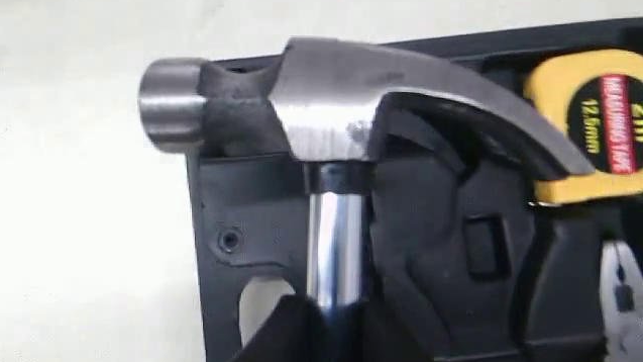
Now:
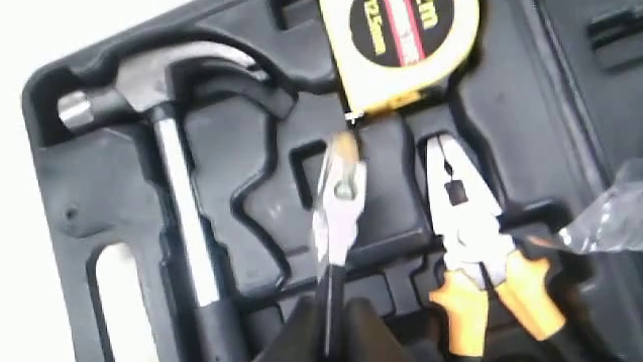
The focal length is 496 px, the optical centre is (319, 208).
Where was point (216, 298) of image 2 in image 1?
hidden
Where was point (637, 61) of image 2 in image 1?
out of view
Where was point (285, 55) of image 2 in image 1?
hidden
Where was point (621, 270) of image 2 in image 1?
out of view
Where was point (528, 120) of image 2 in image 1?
out of view
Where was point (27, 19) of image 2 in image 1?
out of view
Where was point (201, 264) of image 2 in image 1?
hidden
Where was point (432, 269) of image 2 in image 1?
out of view
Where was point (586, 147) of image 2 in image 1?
out of view
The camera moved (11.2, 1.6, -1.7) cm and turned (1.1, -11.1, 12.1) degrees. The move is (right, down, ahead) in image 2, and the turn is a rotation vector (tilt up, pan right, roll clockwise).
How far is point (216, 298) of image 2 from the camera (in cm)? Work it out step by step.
Match in image 1: hidden, so can't triangulate
Depth by eye ≈ 20.2 cm
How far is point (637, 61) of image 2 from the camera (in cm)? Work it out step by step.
Match in image 1: out of view, so can't triangulate
Depth by eye ≈ 18.1 cm
